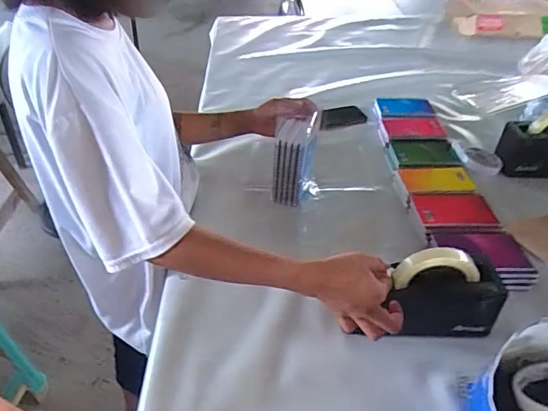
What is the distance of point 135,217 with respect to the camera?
1.939ft

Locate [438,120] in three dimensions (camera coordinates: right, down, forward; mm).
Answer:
(418, -218, 1233)

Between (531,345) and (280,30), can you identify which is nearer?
(531,345)

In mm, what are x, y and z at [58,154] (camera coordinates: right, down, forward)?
(-278, -65, 585)

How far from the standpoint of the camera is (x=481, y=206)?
0.923 meters

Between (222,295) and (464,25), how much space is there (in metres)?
1.696

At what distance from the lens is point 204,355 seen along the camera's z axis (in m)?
0.664

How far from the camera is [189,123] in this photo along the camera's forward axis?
0.991 meters

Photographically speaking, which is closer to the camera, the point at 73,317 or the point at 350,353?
the point at 350,353

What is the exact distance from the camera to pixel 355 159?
111.1 cm

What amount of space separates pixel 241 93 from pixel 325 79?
270 mm

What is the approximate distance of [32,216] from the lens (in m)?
2.460

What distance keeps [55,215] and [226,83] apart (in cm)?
89.2

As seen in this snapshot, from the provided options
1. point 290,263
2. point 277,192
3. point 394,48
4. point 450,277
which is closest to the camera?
point 290,263

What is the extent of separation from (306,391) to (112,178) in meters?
0.370

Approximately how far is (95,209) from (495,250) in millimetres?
678

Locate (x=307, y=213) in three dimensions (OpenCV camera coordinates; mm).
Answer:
(68, 17, 968)

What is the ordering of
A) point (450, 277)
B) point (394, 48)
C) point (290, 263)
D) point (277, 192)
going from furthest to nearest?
1. point (394, 48)
2. point (277, 192)
3. point (450, 277)
4. point (290, 263)

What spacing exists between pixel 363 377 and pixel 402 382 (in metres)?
0.051

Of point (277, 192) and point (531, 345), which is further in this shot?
point (277, 192)

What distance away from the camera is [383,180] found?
103.0cm

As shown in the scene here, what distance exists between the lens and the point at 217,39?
6.603ft

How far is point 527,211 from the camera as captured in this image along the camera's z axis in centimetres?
100.6
